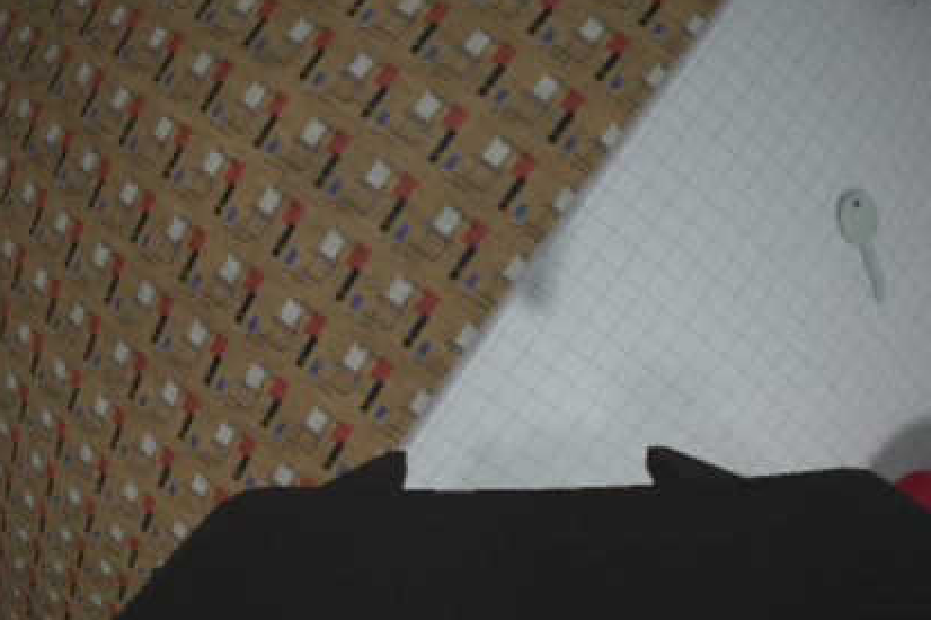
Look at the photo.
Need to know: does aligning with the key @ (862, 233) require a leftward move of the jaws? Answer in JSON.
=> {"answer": false}
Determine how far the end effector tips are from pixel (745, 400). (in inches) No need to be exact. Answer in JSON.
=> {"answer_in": 5}
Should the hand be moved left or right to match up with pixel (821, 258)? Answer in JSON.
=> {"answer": "right"}
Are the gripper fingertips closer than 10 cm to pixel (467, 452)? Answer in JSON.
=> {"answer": true}
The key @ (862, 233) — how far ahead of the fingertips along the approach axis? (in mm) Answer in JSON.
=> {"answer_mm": 67}
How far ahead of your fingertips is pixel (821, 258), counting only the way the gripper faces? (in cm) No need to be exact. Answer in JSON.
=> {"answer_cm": 7}
